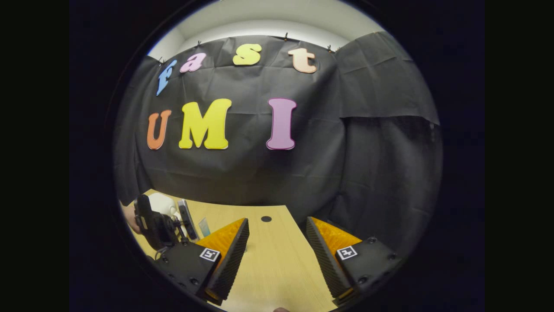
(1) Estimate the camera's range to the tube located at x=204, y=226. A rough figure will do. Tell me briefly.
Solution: About 37 centimeters from the camera.
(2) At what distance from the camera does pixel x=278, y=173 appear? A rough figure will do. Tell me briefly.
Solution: About 81 centimeters.
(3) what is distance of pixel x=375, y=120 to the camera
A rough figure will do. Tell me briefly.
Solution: 68 centimeters or so.
